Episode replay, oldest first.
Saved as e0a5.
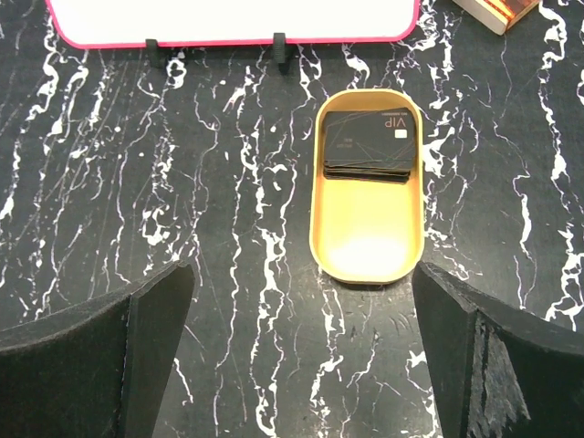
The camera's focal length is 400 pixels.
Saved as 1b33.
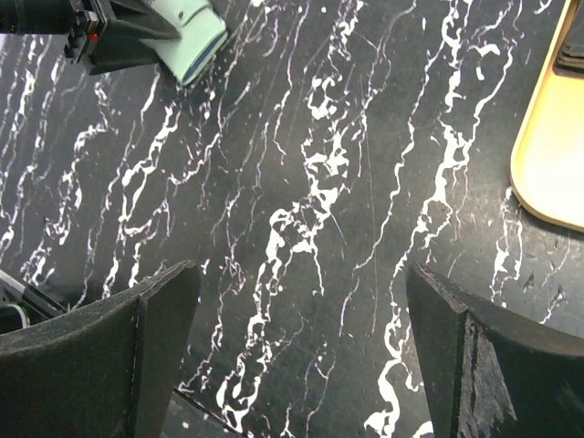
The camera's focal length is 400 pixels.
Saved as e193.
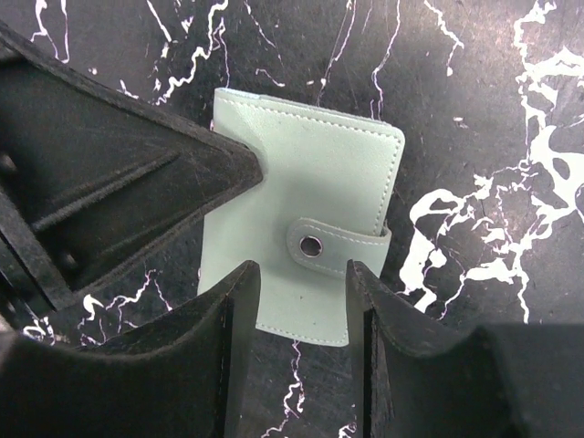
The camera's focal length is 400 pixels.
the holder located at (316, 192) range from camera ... 16.8 centimeters
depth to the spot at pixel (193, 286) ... 21.4 centimeters
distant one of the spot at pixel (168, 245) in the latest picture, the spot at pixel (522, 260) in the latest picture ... The spot at pixel (168, 245) in the latest picture
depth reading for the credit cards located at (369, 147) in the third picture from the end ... 38.4 centimeters
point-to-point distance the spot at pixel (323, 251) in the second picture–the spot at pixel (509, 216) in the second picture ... 15.7 centimeters
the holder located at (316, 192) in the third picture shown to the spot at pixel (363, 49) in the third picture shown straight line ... 5.8 centimeters
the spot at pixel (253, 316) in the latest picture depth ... 13.8 centimeters
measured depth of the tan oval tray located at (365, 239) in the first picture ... 38.7 centimeters
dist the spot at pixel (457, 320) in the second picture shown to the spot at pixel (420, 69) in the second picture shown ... 29.7 centimeters
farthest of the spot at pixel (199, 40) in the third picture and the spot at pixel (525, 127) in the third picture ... The spot at pixel (199, 40) in the third picture
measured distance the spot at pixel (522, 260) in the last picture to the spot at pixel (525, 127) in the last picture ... 5.5 centimeters
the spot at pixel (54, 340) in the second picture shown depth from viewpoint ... 7.7 centimeters
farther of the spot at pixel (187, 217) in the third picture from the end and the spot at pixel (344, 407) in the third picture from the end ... The spot at pixel (187, 217) in the third picture from the end
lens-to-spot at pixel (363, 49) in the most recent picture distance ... 14.8 centimeters
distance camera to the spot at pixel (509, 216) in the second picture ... 29.0 centimeters
